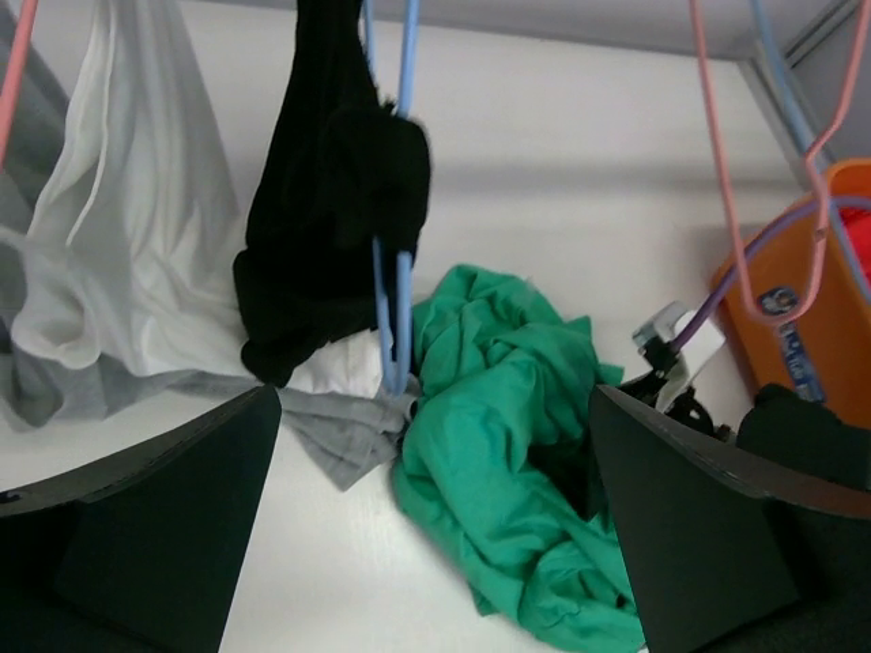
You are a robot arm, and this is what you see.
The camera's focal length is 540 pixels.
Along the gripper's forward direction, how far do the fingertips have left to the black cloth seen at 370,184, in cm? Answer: 5 cm.
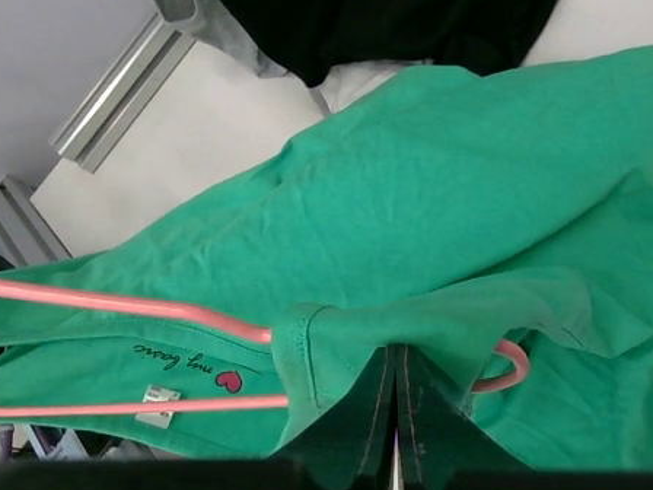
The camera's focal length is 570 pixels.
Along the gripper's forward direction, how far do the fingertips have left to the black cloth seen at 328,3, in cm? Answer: 28 cm.
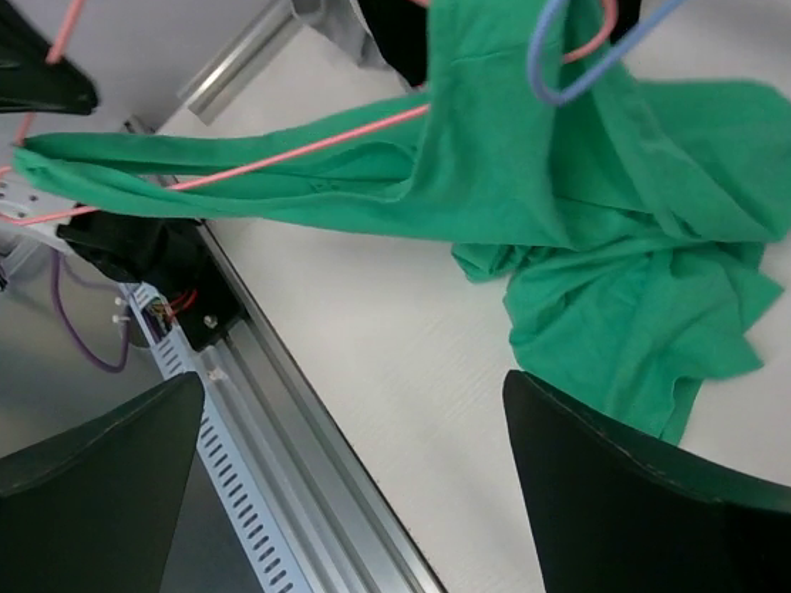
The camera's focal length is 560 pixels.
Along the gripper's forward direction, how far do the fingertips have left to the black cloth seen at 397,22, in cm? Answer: 36 cm.
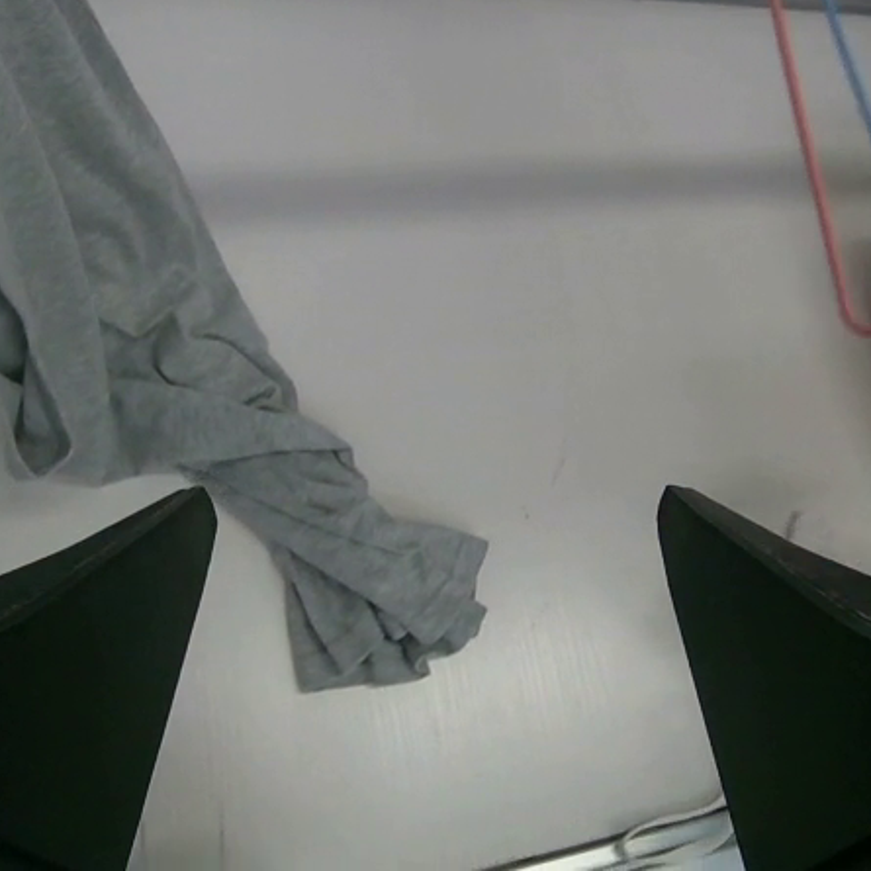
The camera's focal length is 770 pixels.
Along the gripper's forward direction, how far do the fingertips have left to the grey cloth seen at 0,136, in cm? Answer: 19 cm.
